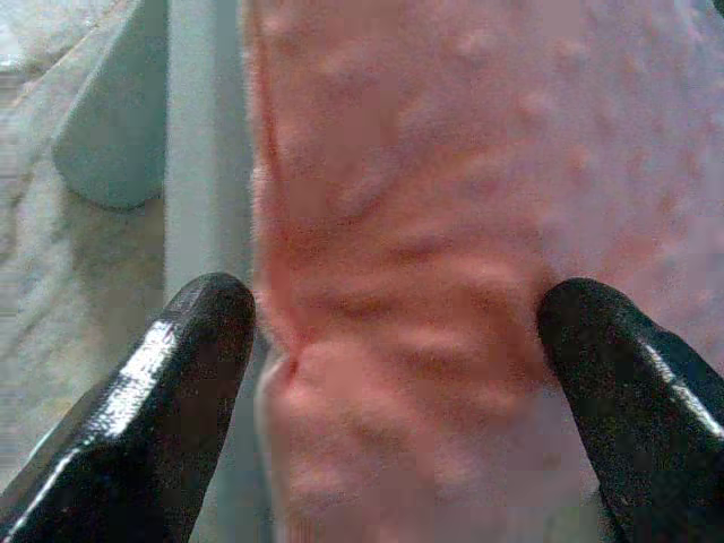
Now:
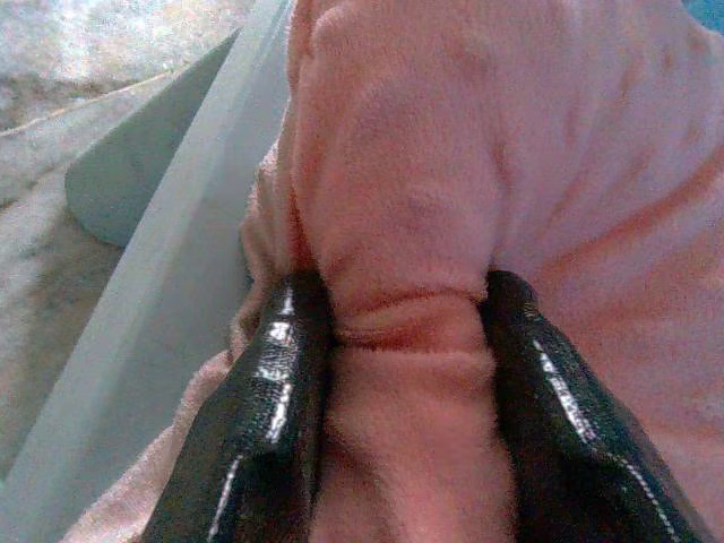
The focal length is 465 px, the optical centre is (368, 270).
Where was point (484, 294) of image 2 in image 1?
moved
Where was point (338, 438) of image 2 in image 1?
moved
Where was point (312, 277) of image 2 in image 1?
moved
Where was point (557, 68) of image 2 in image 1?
out of view
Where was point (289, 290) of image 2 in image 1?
on the gripper
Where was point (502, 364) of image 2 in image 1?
on the gripper
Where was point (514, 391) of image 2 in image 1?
on the gripper
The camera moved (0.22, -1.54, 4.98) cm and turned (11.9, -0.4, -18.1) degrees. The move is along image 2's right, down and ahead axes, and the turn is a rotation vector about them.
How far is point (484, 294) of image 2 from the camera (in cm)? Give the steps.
Match in image 1: it moved, so can't triangulate
Depth ≈ 8.4 cm
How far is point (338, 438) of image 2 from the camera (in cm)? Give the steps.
Match in image 1: it moved, so can't triangulate
Depth ≈ 7.2 cm
